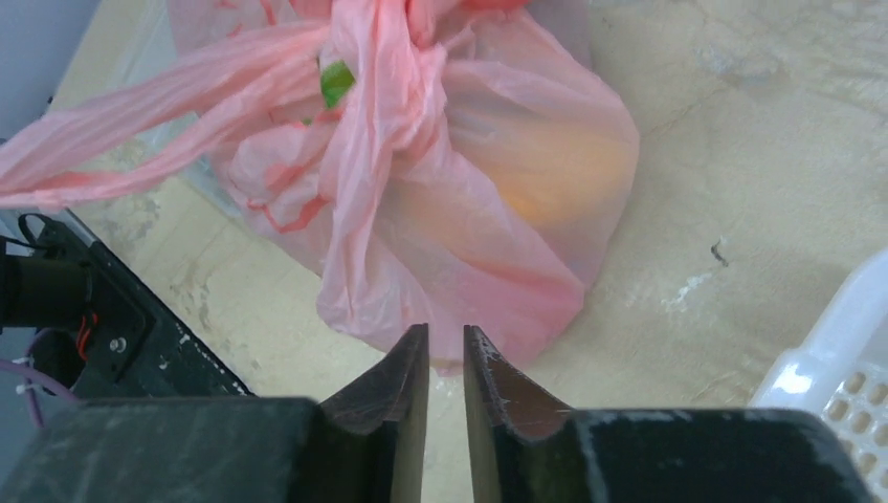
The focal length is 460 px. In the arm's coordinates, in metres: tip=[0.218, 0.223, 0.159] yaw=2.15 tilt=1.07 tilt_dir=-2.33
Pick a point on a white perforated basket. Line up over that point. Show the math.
White perforated basket: pixel (827, 376)
Where the gripper would land: (539, 345)
Offset right in the image: about 0.113 m
Offset up in the image: about -0.013 m
Image right, in the arm's axes = (cos(yaw), sin(yaw)) = (cos(2.15), sin(2.15)) = (-0.547, 0.837)
Image up, in the arm's axes = (-sin(yaw), cos(yaw)) = (-0.837, -0.547)
Move = offset right * image right + offset up * image up = 0.113 * (-0.547, 0.837) + (-0.013) * (-0.837, -0.547) = (-0.051, 0.102) m
New position = tip + move = (0.218, 0.223) + (-0.051, 0.102) = (0.167, 0.325) m
Distance to move = sqrt((-0.051)^2 + 0.102^2) = 0.114 m
Already lined up (within 0.02 m)? 0.114 >= 0.02, so no
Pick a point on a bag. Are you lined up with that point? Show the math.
Bag: pixel (415, 138)
Where the gripper would land: (539, 345)
Offset right in the image: about -0.003 m
Offset up in the image: about 0.063 m
Image right, in the arm's axes = (cos(yaw), sin(yaw)) = (cos(2.15), sin(2.15)) = (-0.547, 0.837)
Image up, in the arm's axes = (-sin(yaw), cos(yaw)) = (-0.837, -0.547)
Move = offset right * image right + offset up * image up = -0.003 * (-0.547, 0.837) + 0.063 * (-0.837, -0.547) = (-0.051, -0.037) m
New position = tip + move = (0.218, 0.223) + (-0.051, -0.037) = (0.167, 0.186) m
Distance to move = sqrt((-0.051)^2 + (-0.037)^2) = 0.063 m
Lined up (within 0.02 m)? 0.063 >= 0.02, so no
